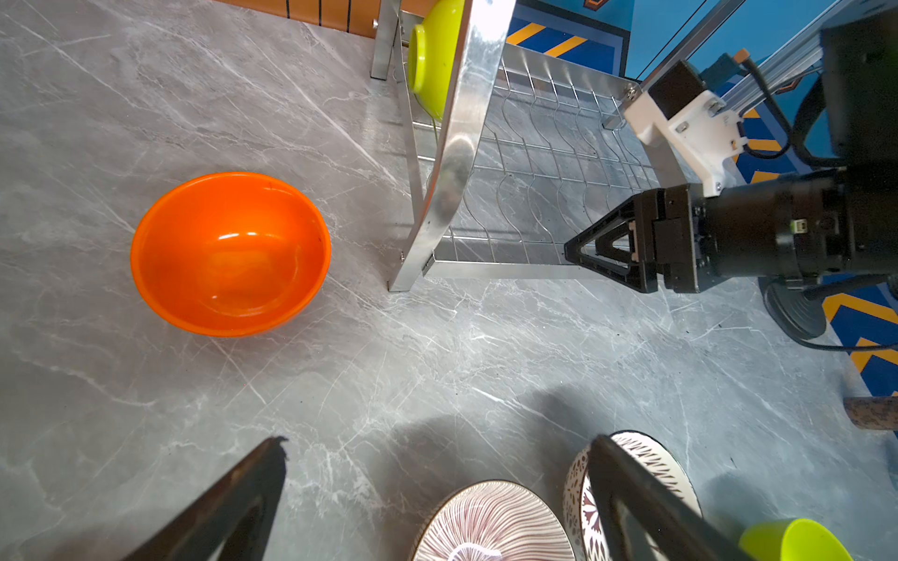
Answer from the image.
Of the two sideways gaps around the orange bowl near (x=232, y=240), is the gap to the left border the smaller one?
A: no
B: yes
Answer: B
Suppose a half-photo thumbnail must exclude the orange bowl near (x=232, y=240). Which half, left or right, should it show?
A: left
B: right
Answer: B
